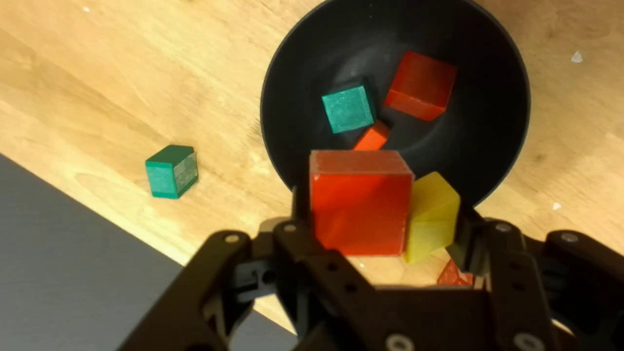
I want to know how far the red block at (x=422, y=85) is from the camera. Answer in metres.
Estimated at 0.249 m.
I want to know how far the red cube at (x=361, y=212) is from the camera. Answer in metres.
Estimated at 0.124 m.
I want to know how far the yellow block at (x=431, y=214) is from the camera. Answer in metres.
Estimated at 0.130 m.
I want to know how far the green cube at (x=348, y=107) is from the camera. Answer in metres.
Estimated at 0.271 m.
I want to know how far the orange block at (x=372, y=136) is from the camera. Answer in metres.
Estimated at 0.273 m.
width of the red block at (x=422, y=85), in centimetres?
Somewhere near 4.1 cm.
